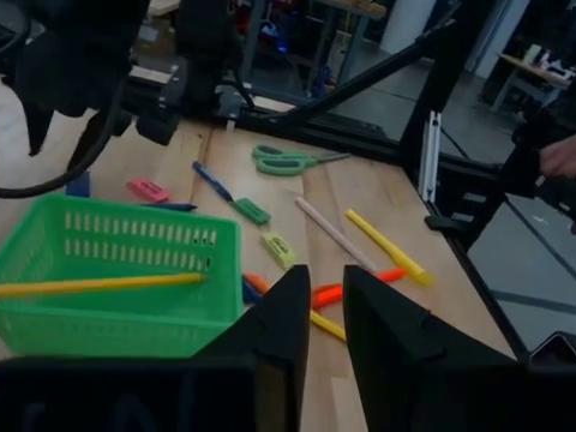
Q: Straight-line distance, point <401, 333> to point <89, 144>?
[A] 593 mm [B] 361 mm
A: B
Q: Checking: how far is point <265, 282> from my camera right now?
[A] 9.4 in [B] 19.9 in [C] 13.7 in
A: C
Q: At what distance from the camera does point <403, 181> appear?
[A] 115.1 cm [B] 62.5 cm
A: B
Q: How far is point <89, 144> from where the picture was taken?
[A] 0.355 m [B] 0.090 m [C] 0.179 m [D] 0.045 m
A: A
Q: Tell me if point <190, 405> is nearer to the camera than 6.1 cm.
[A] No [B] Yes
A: B
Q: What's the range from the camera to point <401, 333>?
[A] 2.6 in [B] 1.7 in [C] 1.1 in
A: A
